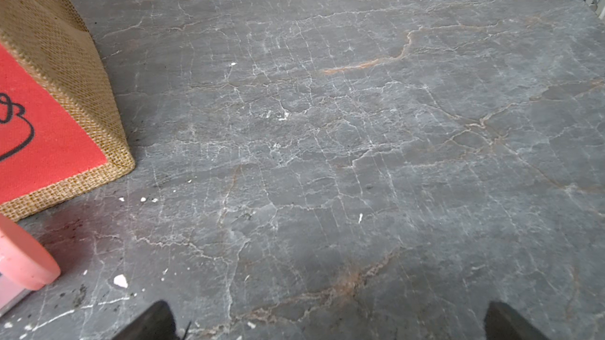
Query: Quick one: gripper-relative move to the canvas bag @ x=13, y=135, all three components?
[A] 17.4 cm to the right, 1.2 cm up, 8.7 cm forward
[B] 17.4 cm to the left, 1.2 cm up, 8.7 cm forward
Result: [B] 17.4 cm to the left, 1.2 cm up, 8.7 cm forward
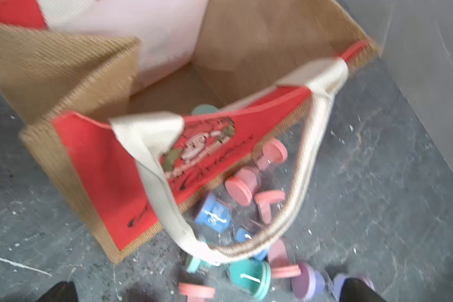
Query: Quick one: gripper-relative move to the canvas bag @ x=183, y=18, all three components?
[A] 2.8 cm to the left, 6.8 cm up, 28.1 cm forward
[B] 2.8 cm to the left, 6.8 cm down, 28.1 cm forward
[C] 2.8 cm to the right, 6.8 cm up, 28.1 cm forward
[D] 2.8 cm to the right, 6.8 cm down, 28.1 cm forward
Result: [A] 2.8 cm to the left, 6.8 cm up, 28.1 cm forward
